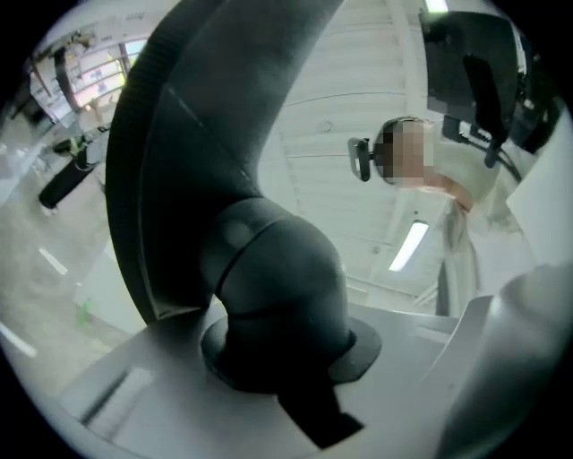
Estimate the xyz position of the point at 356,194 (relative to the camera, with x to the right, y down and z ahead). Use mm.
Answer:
(1026, -492, 1786)

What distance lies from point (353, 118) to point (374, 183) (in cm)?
83.6

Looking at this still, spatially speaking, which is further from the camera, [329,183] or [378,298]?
[378,298]

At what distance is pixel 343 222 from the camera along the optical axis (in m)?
2.268

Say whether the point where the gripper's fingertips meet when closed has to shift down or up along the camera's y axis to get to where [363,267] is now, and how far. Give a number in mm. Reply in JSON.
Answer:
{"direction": "down", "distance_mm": 814}

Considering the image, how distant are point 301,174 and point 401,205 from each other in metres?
1.532

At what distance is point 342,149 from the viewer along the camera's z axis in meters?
1.485

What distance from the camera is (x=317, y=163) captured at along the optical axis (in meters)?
1.814

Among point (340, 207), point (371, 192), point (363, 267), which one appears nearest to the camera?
point (371, 192)

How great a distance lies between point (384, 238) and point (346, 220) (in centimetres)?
69.5

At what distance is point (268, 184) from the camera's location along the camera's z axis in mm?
2624

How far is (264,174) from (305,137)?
3.653 feet

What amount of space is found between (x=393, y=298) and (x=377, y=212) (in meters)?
2.138

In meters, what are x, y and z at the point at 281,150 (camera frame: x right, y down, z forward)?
(-0.063, -1.219, 1.938)

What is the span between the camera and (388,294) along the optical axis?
2.429 meters

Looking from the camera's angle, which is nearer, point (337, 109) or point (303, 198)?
point (337, 109)

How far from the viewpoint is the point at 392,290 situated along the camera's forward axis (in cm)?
242.6

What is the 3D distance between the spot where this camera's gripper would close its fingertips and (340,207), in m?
2.216

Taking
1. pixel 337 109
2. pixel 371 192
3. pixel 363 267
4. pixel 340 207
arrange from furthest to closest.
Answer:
pixel 363 267
pixel 340 207
pixel 371 192
pixel 337 109

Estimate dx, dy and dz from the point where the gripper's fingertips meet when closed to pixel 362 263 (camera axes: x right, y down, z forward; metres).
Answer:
(1.619, 0.691, 2.492)

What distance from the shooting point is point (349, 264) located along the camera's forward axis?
2.867 metres

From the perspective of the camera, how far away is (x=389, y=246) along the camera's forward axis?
1.937m

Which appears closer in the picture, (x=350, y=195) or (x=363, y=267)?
(x=350, y=195)

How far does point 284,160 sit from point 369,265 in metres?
2.631

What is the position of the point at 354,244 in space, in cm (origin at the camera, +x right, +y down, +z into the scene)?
(131.7, 30.7, 239.1)

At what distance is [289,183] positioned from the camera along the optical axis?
2.314m
